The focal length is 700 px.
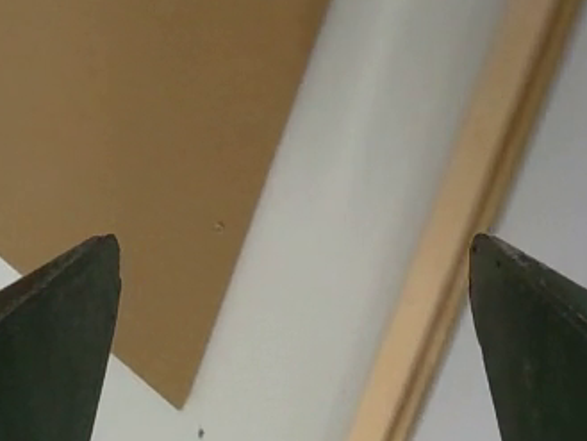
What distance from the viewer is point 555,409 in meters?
0.102

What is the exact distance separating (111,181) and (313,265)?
0.119m

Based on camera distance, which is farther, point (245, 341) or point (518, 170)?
point (245, 341)

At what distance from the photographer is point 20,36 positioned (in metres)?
0.369

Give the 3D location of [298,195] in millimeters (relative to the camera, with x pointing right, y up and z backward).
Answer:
(2, 11, -292)

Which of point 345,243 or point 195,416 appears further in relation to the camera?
point 195,416

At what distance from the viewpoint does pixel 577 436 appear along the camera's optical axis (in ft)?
0.311

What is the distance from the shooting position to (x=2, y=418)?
0.310ft

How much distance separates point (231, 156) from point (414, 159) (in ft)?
0.282

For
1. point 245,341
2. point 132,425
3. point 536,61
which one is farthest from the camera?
point 132,425

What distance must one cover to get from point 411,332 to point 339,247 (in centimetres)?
4.5

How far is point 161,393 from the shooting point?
354 mm

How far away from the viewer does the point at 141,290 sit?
350 millimetres

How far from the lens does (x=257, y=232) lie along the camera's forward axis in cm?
30.7

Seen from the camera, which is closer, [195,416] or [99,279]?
[99,279]

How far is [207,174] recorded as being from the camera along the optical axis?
12.38 inches

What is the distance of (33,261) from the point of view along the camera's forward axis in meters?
0.393

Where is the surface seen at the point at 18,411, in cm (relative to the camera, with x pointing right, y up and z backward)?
(-3.8, -2.7, -9.9)

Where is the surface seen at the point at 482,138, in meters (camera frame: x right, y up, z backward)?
(0.066, 0.029, -0.241)

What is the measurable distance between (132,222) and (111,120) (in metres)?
0.051

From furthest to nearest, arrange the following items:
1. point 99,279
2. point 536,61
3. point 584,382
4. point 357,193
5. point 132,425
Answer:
point 132,425 > point 357,193 > point 536,61 > point 99,279 > point 584,382

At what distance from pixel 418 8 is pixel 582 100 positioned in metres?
0.067

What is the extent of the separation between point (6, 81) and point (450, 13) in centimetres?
25.5
